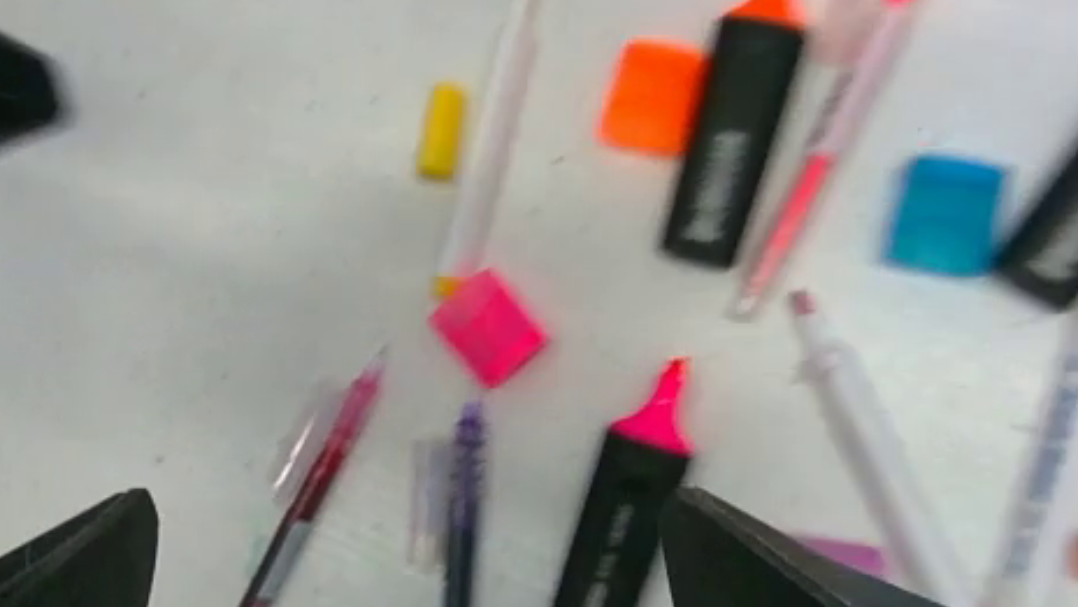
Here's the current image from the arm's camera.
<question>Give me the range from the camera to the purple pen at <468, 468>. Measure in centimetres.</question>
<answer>29.4 centimetres.</answer>
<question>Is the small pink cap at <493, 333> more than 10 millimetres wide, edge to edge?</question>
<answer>Yes.</answer>
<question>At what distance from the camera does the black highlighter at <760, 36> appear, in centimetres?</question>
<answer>26.8 centimetres.</answer>
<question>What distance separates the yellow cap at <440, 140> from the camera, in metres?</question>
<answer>0.304 metres.</answer>
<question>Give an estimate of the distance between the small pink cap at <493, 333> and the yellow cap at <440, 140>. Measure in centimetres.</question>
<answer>6.9 centimetres.</answer>
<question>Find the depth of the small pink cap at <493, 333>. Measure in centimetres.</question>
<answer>28.9 centimetres.</answer>
